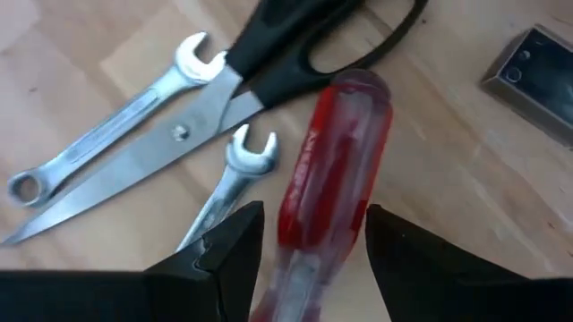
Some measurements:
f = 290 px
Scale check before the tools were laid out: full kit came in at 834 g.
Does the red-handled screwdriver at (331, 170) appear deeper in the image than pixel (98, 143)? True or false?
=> false
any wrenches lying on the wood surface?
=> Yes, two silver ones.
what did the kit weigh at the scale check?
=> The kit weighed 834 g at the scale check.
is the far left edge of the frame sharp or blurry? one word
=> Blurry
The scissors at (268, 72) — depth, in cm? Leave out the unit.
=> 12.2
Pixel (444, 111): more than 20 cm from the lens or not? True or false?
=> false
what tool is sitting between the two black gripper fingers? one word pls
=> Screwdriver
